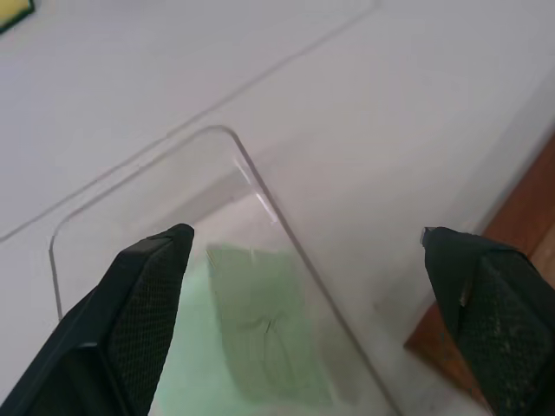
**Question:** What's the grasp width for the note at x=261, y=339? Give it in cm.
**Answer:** 4.1cm.

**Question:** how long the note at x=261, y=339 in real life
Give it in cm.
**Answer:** 7.6cm.

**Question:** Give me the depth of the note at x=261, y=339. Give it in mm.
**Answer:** 163mm.

